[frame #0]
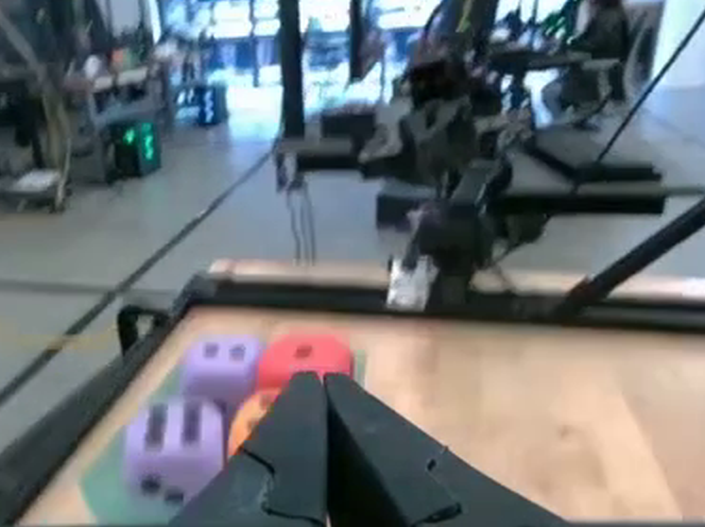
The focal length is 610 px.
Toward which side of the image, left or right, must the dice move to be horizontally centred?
right
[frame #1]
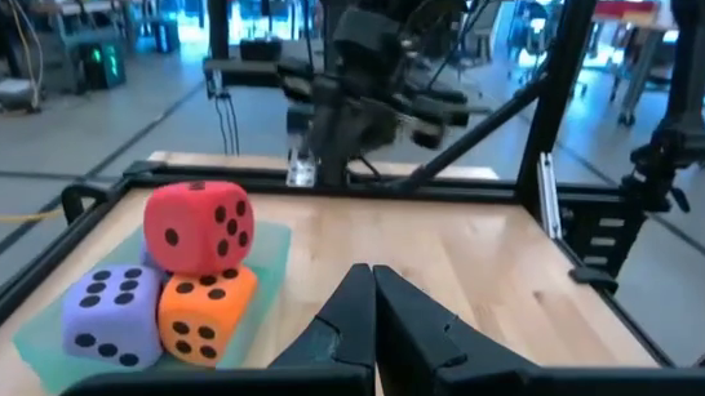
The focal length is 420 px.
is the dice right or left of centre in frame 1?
left
